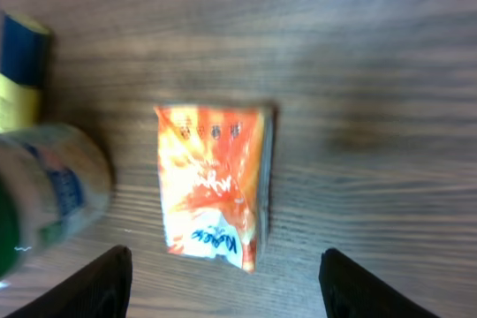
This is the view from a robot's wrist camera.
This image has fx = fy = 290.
If you want to line up with the yellow highlighter, is it a left or a right move?
left
How far left/right, up/down and in/out from the fingertips is the packet at (x=214, y=140) in m?
0.006m left; 0.028m up; 0.040m forward
how much up/down does the arm need to go, in the gripper frame, to face the yellow highlighter straight on
Report lengths in m.
0.047m up
How far is it, along the gripper's heading, from the fingertips to the yellow highlighter in m?
0.091m
